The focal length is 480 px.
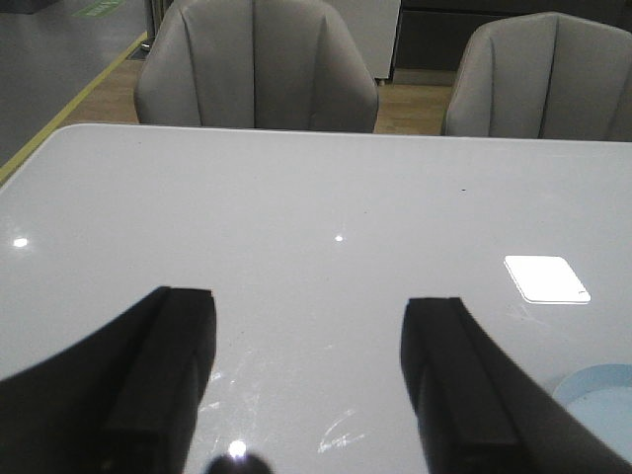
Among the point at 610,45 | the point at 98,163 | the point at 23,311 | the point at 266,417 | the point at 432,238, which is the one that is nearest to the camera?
the point at 266,417

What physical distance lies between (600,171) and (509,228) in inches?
10.54

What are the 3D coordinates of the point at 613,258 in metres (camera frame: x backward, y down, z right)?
(-0.587, 0.052, 0.357)

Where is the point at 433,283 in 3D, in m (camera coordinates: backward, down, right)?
(-0.529, 0.075, 0.127)

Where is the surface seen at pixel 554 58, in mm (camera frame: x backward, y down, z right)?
(-1015, -325, 494)

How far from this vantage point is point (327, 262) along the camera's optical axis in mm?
549

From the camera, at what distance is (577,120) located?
1.02m

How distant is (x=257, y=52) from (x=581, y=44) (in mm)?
674

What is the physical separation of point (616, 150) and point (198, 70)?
812 millimetres

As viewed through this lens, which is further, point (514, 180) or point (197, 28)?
point (197, 28)

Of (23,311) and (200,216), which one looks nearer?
(23,311)

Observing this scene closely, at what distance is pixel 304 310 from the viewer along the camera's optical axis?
1.587 feet

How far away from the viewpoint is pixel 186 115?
3.323 feet

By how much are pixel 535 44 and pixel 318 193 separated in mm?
639

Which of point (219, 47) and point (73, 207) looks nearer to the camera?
point (73, 207)

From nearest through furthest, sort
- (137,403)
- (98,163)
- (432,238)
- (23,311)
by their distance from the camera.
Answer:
1. (137,403)
2. (23,311)
3. (432,238)
4. (98,163)

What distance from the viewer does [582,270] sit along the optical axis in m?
0.56

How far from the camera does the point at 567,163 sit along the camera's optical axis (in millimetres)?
794

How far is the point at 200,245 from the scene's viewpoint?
562 mm

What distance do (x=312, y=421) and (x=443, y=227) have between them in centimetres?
32.3

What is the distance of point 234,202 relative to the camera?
0.64m

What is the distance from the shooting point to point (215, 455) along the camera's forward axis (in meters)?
0.36

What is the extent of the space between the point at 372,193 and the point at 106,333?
0.61 meters
